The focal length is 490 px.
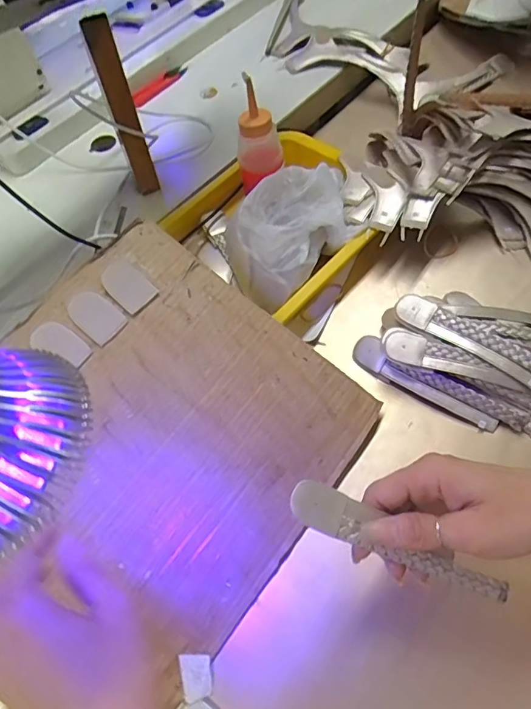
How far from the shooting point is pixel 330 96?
2.236ft

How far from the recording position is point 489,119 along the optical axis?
504 mm

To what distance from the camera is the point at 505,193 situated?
19.82 inches

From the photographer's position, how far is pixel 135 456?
1.288 ft

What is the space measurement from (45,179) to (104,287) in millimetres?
276

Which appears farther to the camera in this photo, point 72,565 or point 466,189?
point 466,189

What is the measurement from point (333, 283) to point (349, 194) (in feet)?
0.318

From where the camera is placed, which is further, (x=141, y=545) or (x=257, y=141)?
(x=257, y=141)

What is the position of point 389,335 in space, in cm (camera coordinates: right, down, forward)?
(11.2, -1.7, 44.0)

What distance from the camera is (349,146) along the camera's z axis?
26.31 inches

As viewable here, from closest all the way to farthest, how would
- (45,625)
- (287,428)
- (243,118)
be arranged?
(45,625)
(287,428)
(243,118)

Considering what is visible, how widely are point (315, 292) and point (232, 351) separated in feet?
0.420

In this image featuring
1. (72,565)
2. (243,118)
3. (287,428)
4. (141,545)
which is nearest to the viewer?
(72,565)

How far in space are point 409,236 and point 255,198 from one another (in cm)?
16.0

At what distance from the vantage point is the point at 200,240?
0.563 meters

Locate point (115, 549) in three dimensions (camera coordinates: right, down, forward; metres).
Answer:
(-0.114, 0.148, 0.371)

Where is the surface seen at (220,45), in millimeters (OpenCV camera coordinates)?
(-64, -435, 690)

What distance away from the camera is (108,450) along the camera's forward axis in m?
0.392

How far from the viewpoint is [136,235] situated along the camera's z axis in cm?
44.4

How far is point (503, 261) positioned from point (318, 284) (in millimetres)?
196

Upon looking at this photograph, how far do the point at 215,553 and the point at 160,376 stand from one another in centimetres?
14.8

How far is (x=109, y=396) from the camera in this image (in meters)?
0.401

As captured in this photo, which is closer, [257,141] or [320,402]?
[320,402]
